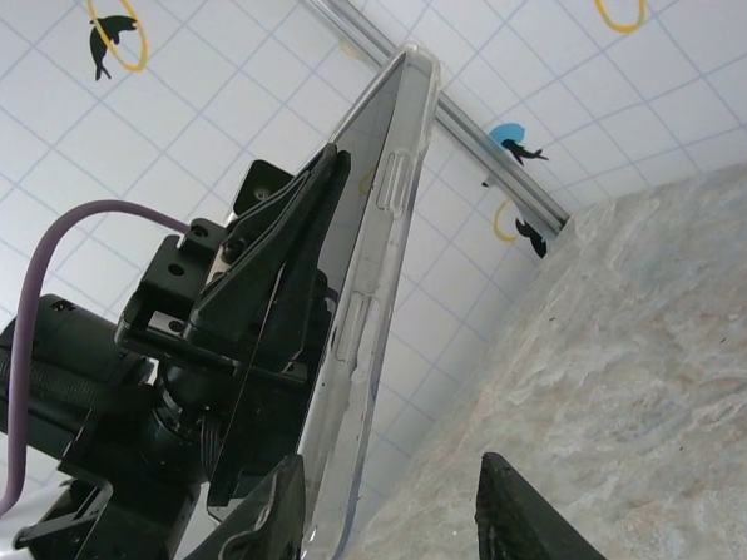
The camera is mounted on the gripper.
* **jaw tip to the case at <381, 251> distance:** 68 millimeters
